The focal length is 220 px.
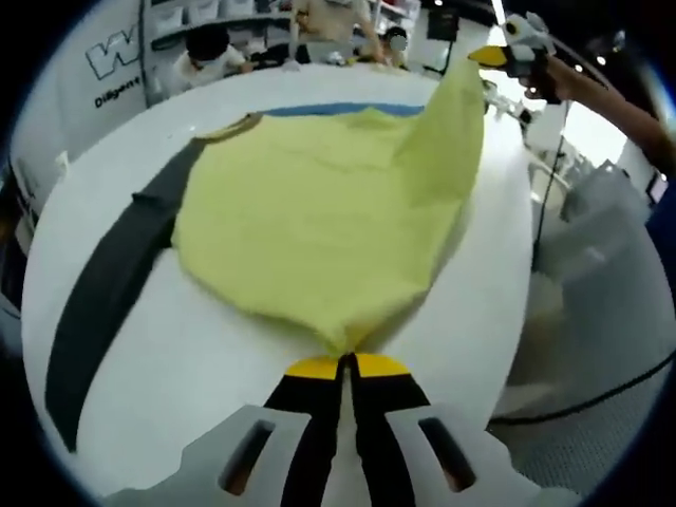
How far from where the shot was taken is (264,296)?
0.139 metres

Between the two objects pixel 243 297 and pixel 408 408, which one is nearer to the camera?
pixel 408 408

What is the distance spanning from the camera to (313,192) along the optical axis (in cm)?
21.0

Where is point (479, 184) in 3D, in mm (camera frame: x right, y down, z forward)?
(206, -107, 285)

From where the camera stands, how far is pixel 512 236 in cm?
22.7

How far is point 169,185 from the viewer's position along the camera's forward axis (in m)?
0.201

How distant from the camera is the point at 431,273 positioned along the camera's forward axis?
0.173m

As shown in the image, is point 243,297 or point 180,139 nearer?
point 243,297

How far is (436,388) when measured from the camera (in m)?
0.123

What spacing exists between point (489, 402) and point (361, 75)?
1.147 m

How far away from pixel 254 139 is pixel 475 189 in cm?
32.4

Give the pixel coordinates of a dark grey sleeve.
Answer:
[106, 285]

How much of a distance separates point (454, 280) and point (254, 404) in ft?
0.584

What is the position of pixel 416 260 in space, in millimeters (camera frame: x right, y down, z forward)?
(59, 4, 175)

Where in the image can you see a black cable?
[592, 404]

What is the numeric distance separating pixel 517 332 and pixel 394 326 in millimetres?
125

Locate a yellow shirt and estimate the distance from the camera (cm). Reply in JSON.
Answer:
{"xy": [317, 211], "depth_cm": 19.5}

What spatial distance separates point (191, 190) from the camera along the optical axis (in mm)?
197

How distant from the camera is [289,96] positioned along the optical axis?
0.437m

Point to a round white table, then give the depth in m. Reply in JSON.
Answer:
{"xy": [169, 370], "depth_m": 0.102}

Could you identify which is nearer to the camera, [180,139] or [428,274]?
[428,274]
